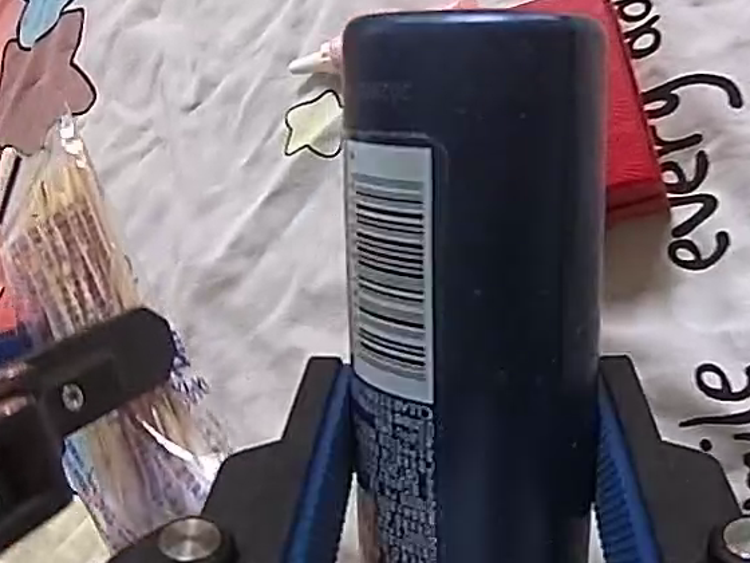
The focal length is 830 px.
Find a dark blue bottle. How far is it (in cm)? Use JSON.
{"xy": [472, 331], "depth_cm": 9.5}
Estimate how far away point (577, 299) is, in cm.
9.8
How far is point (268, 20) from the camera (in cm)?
33.4
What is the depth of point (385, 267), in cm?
9.8
